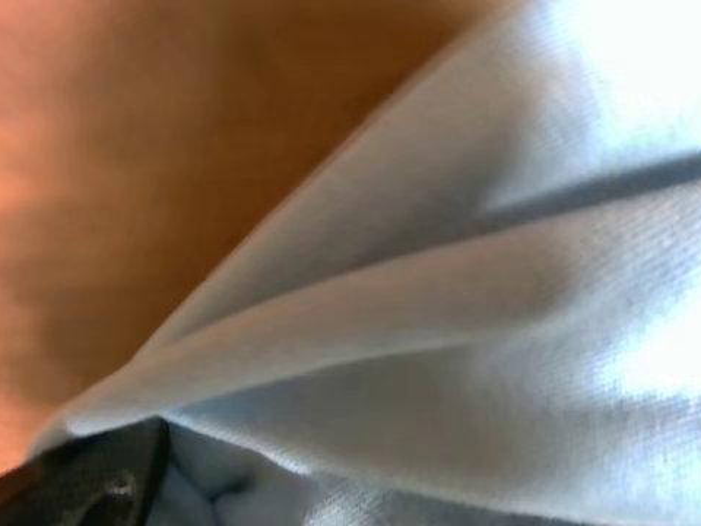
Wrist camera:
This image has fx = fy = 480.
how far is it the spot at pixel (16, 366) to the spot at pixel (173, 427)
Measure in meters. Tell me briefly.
Around 0.033 metres, point to point.
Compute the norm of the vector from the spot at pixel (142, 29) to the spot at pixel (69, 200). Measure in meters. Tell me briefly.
approx 0.031 metres
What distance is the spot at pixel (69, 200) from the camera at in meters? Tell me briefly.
0.082 metres from the camera.
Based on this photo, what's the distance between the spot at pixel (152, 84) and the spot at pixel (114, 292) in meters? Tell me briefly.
Looks like 0.038 metres.
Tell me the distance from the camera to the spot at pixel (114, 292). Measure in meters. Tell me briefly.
Roughly 0.089 metres from the viewpoint.
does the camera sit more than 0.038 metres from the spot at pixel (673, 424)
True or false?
true
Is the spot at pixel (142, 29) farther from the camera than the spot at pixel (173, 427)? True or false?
false
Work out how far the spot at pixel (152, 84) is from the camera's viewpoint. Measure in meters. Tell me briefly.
About 0.074 metres.
